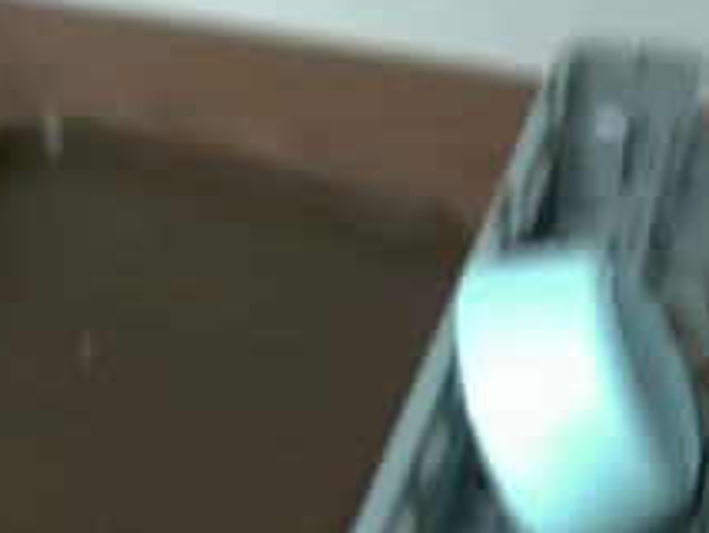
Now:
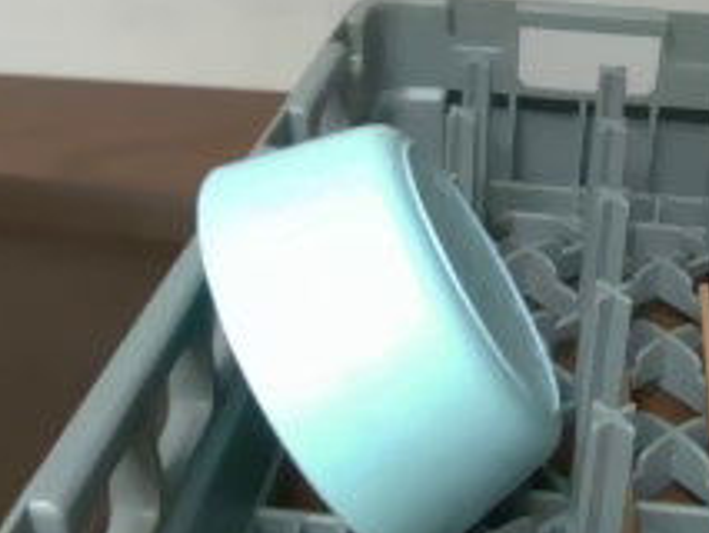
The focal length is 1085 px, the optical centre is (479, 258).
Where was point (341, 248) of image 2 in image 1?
[559, 368]
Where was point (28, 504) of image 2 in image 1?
out of view
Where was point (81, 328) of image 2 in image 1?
[328, 309]
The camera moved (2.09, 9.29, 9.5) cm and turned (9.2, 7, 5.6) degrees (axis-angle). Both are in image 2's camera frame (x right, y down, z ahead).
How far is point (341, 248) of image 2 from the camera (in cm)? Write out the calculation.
Match in image 1: (559, 368)
Lens distortion: small
Corrected for the turn = (559, 368) rotated by (-9.2, -7, -5.6) degrees = (446, 546)
Disparity in y = 546 - 248 = 298 px
Pixels from centre = 546 - 258 = 288 px
Depth = (focal length · move down - pixels from centre · move ahead) / disparity = (1085 · 9.29 - 288 · 9.5) / 298 = (10079.65 - 2736) / 298 = 7343.65 / 298 = 24.6 cm
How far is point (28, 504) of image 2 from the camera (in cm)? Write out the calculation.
Match in image 1: out of view, so can't triangulate
Depth ≈ 19.9 cm
